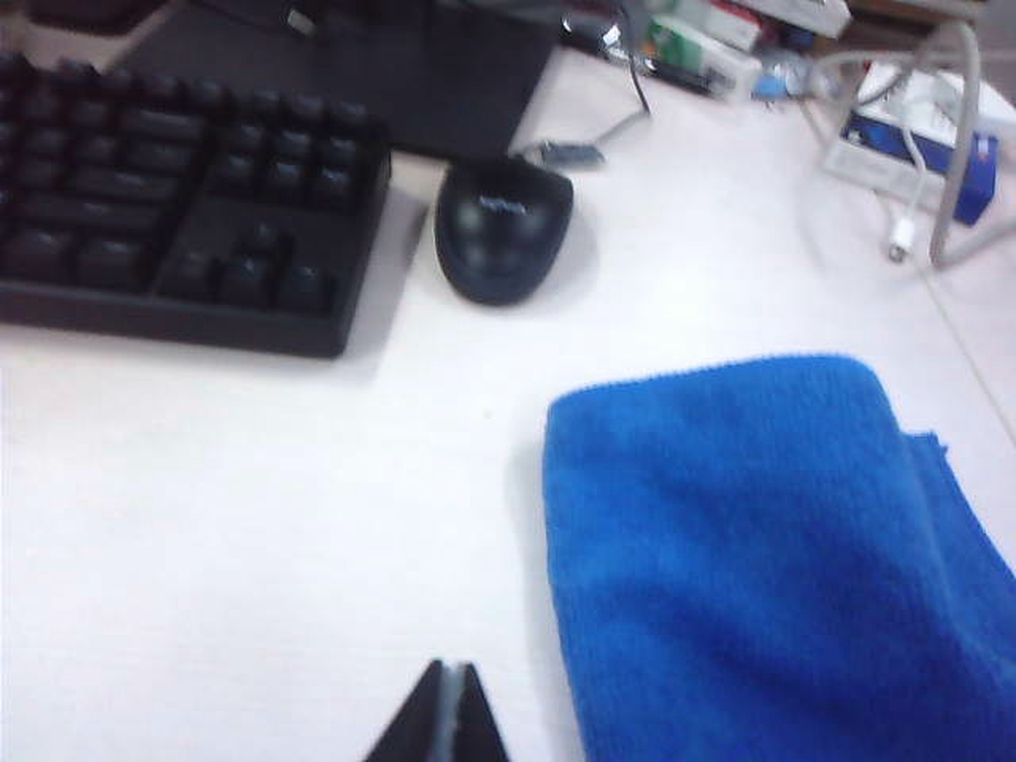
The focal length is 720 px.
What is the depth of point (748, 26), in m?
0.557
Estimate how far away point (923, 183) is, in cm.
43.8
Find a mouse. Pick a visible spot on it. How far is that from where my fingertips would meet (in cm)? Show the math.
Where the fingertips would meet: pixel (451, 671), depth ≈ 9.5 cm
Mouse: pixel (502, 215), depth ≈ 30.9 cm
Forward = object depth - fingertip depth = 30.9 - 9.5 = 21.4 cm
Right of the fingertips ≈ 0.1 cm
Down from the fingertips ≈ -11.0 cm
Distance = sqrt(forward^2 + right^2 + down^2) = sqrt(21.4^2 + 0.1^2 + (-11.0)^2) = 24.1 cm
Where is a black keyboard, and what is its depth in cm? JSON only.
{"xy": [175, 210], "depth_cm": 27.9}
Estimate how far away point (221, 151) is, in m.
0.305
